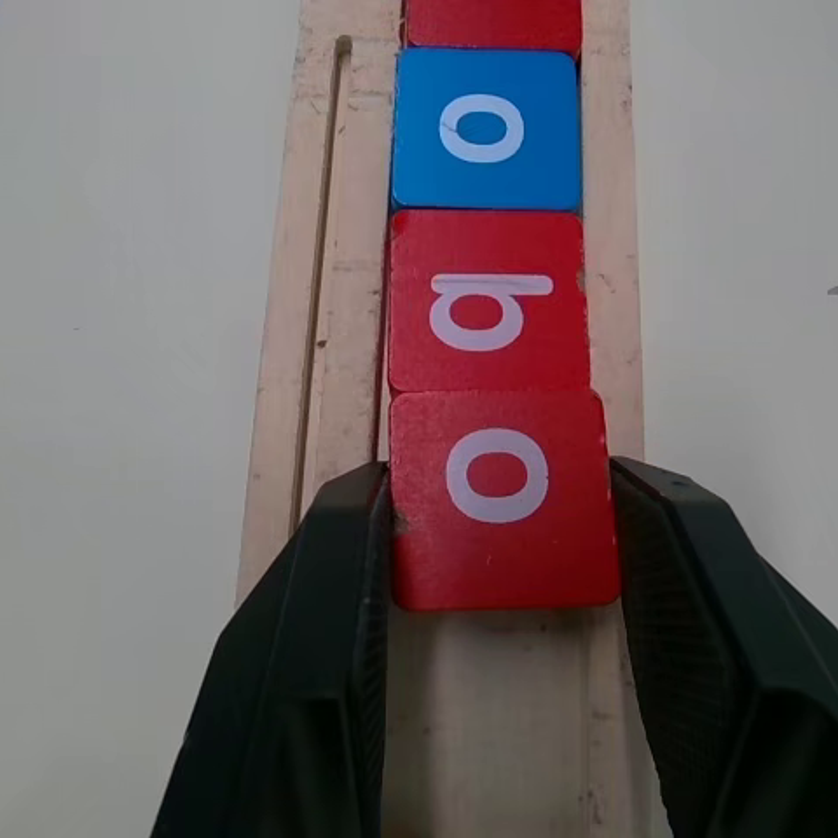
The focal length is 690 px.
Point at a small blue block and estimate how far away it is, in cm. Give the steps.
Position in the image: (489, 117)
Edges: (394, 127), (577, 131)
Apparent size = sqrt((577 - 394)**2 + (131 - 127)**2) = 183 px
True size ~ 3.0 cm
Distance = focal length * true size / apparent size = 690 * 3.0 / 183 = 11.3 cm
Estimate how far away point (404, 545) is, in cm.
8.8
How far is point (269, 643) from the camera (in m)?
0.063
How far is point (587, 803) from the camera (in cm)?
9.4
